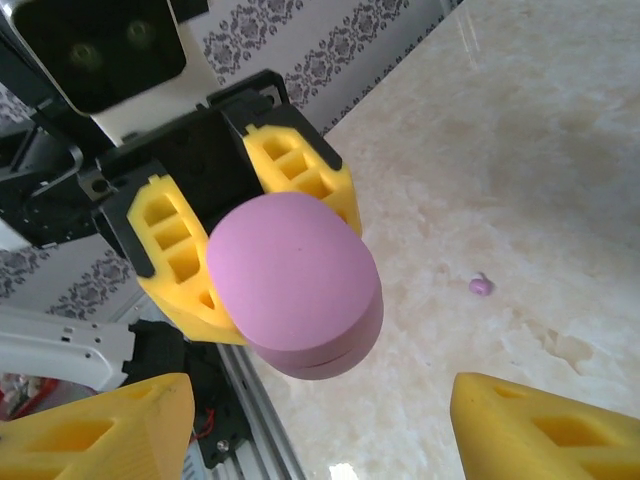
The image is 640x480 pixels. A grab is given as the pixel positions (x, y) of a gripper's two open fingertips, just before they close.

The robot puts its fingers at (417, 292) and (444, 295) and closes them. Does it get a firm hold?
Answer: No

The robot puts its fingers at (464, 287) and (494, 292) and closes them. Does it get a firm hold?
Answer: Yes

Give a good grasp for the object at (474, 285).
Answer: [[462, 296], [498, 281]]

